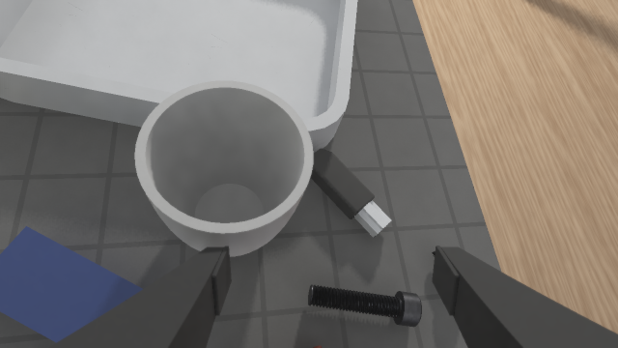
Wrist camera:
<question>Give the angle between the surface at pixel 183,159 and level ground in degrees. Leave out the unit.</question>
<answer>81</answer>
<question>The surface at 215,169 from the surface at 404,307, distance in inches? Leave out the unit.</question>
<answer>4.4</answer>
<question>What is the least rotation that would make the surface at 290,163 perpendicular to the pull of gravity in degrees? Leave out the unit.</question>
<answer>86</answer>
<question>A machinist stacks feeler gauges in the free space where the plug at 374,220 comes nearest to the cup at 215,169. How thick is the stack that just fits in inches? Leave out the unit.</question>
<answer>0.9</answer>
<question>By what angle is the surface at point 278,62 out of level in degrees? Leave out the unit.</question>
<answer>0</answer>
